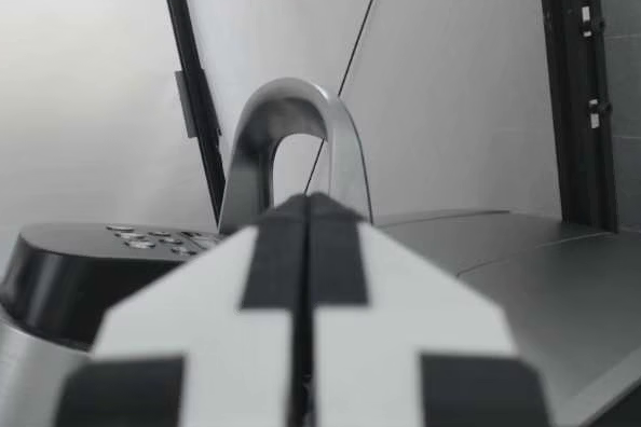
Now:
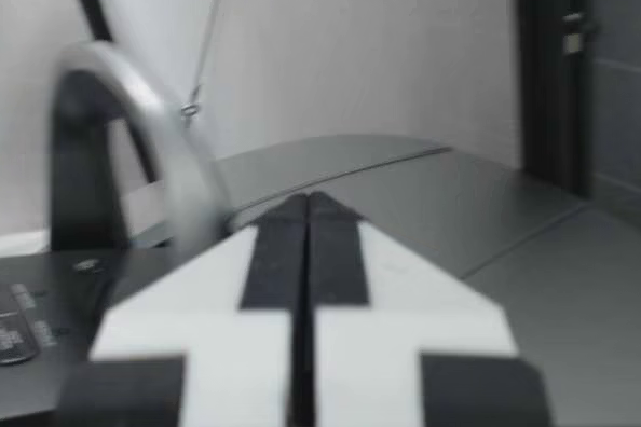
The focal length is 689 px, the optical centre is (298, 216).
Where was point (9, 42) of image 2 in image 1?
[140, 188]
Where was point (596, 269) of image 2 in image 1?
[613, 256]
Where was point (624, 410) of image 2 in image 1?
[625, 306]
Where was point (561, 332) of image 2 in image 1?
[584, 278]
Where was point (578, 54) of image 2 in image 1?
[598, 128]
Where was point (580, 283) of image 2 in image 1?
[600, 260]
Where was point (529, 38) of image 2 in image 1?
[563, 120]
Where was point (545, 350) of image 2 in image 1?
[571, 284]
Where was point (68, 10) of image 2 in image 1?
[192, 164]
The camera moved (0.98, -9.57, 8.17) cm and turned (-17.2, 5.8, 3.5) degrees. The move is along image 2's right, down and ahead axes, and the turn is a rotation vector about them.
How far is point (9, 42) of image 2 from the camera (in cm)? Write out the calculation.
Same point in image 1: (140, 188)
Lens distortion: small
Corrected for the turn = (140, 188) rotated by (17.2, -5.8, -3.5) degrees = (44, -19)
Disparity in y = -19 - 42 = -61 px
Pixels from centre = -19 - 216 = -235 px
Depth = (focal length * move down - pixels from centre * move ahead) / disparity = (689 * (-9.57) - (-235) * 8.17) / (-61) = (-6593.73 - (-1919.95)) / (-61) = -4673.78 / (-61) = 76.6 cm
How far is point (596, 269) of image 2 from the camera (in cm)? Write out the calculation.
Same point in image 1: (613, 256)
Lens distortion: small
Corrected for the turn = (613, 256) rotated by (17.2, -5.8, -3.5) degrees = (536, 31)
Disparity in y = 31 - 269 = -238 px
Pixels from centre = 31 - 216 = -185 px
Depth = (focal length * move down - pixels from centre * move ahead) / disparity = (689 * (-9.57) - (-185) * 8.17) / (-238) = (-6593.73 - (-1511.45)) / (-238) = -5082.28 / (-238) = 21.4 cm
